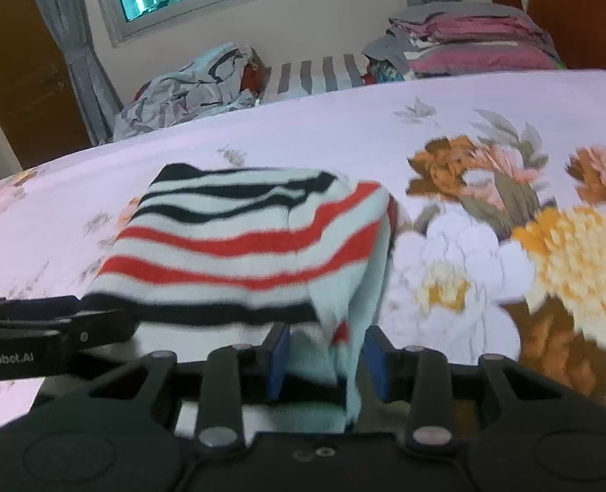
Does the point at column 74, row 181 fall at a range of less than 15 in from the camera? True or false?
false

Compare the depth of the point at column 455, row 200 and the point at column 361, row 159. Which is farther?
the point at column 361, row 159

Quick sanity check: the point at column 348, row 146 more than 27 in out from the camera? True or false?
false

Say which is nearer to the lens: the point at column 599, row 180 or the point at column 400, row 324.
the point at column 400, row 324

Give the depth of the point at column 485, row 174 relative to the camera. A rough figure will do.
approximately 12 in

